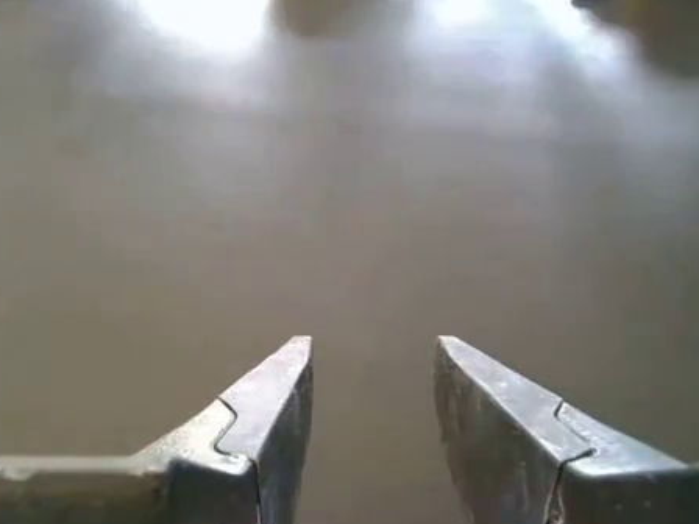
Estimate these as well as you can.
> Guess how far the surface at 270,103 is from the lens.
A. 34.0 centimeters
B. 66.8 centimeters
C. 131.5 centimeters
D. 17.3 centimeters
A
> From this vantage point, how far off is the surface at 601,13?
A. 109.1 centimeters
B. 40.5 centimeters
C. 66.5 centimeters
B
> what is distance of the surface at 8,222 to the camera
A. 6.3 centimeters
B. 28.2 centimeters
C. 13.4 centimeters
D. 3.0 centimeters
B
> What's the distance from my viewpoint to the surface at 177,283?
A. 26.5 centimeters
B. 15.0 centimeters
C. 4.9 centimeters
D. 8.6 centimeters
A
